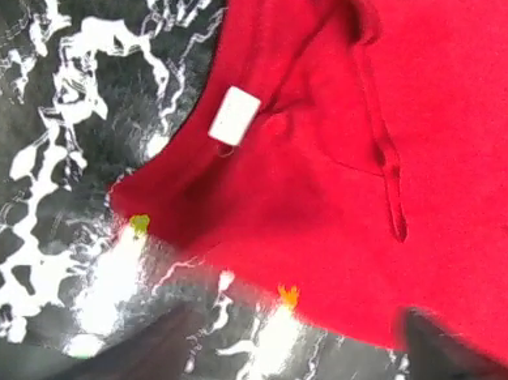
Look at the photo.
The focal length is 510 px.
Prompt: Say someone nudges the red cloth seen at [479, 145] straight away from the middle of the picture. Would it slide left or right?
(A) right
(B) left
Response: A

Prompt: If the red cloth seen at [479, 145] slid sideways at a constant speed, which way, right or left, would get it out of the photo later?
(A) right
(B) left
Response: B

